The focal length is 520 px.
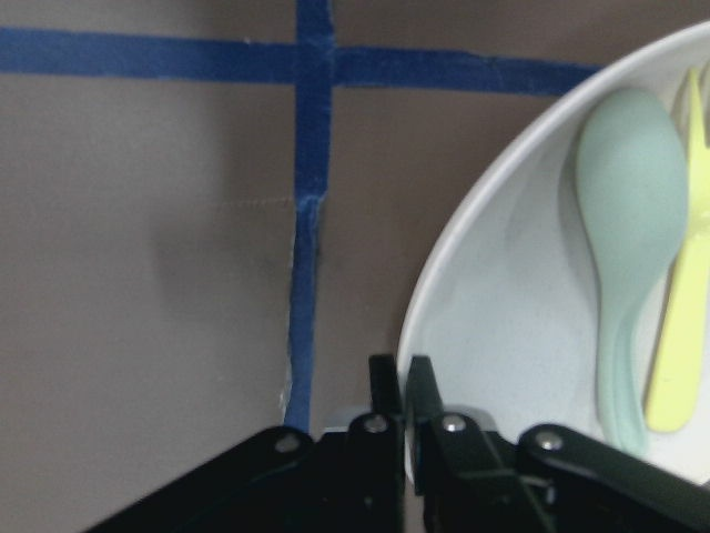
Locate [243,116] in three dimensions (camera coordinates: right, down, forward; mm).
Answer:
(-33, -41, 142)

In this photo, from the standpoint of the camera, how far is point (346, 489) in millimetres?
86

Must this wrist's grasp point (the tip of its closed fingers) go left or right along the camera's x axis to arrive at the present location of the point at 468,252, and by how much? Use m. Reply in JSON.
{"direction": "right", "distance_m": 0.022}

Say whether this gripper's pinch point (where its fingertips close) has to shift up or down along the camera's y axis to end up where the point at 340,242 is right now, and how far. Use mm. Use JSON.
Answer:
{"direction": "up", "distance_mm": 46}

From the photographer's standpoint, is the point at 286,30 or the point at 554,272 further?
the point at 554,272

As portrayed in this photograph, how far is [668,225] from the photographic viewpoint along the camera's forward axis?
0.164 meters

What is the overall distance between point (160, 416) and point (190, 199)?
3.19 inches

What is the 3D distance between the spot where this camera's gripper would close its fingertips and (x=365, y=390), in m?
0.037

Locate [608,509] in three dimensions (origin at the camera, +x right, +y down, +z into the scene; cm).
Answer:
(4.6, 4.6, 9.7)

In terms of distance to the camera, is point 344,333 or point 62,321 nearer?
point 62,321

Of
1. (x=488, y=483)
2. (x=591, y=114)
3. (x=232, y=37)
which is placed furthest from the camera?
(x=591, y=114)

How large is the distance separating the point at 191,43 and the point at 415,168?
72 millimetres

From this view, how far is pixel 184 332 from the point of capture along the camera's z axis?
0.551 ft

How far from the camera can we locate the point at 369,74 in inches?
5.73

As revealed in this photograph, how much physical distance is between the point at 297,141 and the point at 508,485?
0.345 ft

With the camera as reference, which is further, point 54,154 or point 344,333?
point 344,333

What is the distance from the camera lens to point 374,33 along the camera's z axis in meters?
0.141

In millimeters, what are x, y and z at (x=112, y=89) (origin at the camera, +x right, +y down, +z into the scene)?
(-64, -45, 132)

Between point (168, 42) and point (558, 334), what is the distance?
15.2 cm

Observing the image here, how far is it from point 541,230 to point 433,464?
0.284 feet

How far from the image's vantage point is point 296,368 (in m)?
0.184

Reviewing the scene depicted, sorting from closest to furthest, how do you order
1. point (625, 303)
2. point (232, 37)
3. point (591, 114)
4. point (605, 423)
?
point (232, 37), point (591, 114), point (625, 303), point (605, 423)

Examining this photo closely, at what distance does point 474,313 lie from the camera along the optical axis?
0.174m

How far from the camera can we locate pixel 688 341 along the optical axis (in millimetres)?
192

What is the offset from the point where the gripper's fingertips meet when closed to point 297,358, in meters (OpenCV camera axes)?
(-0.035, -0.006, 0.023)

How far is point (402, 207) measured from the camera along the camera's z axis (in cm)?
16.6

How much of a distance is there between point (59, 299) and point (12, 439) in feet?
0.187
